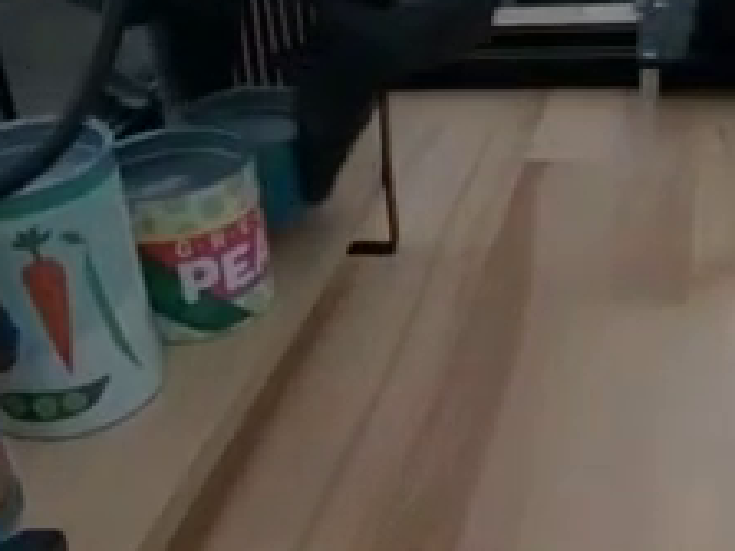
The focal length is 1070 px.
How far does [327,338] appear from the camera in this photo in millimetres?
466

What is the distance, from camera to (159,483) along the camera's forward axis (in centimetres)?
31.6

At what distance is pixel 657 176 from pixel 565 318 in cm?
15.3

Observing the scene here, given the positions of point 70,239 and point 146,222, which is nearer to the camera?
point 70,239

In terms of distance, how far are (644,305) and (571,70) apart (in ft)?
0.938

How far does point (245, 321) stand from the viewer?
397 millimetres

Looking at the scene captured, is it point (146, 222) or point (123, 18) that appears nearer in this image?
point (123, 18)

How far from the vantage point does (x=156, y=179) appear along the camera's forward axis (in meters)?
0.378

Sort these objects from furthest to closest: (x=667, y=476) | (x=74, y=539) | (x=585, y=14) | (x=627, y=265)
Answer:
(x=585, y=14)
(x=627, y=265)
(x=667, y=476)
(x=74, y=539)

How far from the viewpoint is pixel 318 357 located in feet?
1.484

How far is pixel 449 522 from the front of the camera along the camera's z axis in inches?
13.88

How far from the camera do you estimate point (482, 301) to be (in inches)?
18.97

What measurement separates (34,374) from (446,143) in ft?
1.235

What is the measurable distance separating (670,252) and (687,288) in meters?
0.036

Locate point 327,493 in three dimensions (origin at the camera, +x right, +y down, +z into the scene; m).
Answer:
(-0.014, 0.077, 0.373)

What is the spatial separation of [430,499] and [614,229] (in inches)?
8.60

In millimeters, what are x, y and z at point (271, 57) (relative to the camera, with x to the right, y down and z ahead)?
(-40, -89, 458)

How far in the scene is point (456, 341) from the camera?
17.82 inches

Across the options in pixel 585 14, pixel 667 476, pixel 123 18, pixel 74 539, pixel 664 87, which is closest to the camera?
pixel 74 539

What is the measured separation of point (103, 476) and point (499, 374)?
17.3cm

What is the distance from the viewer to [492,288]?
490 millimetres

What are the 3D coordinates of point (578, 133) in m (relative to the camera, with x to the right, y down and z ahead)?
(0.124, -0.082, 0.645)
